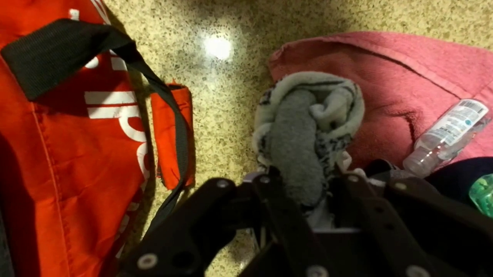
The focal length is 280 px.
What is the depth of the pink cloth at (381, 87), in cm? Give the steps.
Actual size ~ 13.3 cm
Edges: (381, 32), (381, 157)
Size in pixels = 157 - 32 = 125 px
Depth = focal length * actual size / size in pixels = 280 * 13.3 / 125 = 29.8 cm
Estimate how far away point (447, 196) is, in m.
0.114
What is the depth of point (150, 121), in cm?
30.0
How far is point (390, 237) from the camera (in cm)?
8.5
